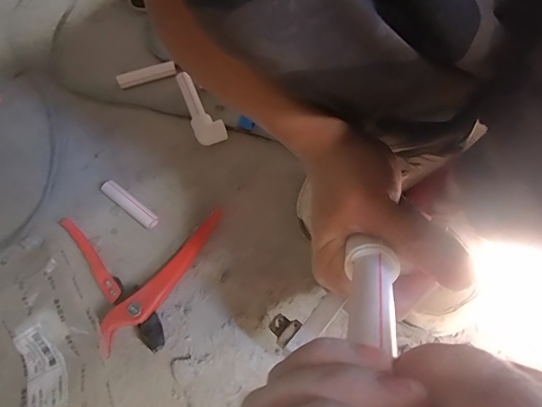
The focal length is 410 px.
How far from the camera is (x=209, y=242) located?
0.522 meters

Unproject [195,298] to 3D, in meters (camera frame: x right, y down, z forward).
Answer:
(-0.092, 0.116, 0.499)

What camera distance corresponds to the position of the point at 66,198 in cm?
54.8

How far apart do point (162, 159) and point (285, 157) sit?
17.5 cm

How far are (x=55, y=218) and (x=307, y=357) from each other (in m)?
0.496

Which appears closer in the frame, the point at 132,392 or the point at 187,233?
the point at 132,392

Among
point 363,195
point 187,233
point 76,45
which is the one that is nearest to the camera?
point 363,195

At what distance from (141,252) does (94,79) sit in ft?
0.964

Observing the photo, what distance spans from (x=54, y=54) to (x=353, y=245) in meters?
0.622

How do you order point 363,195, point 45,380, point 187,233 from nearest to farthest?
1. point 363,195
2. point 45,380
3. point 187,233

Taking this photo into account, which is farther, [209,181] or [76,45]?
[76,45]

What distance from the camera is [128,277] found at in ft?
1.672

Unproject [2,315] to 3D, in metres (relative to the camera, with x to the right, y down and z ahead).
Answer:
(-0.298, 0.124, 0.453)

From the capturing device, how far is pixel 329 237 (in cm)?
23.9

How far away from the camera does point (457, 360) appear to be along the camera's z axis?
140mm

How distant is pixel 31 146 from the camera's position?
0.574m

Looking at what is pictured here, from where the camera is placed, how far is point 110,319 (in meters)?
0.469

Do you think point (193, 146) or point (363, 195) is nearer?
point (363, 195)

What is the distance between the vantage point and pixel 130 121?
0.611m

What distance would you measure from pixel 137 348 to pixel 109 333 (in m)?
0.038

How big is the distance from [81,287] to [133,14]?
469mm

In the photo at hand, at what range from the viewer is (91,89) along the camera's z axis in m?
0.626

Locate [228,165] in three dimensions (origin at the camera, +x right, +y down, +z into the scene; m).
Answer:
(-0.059, -0.053, 0.566)
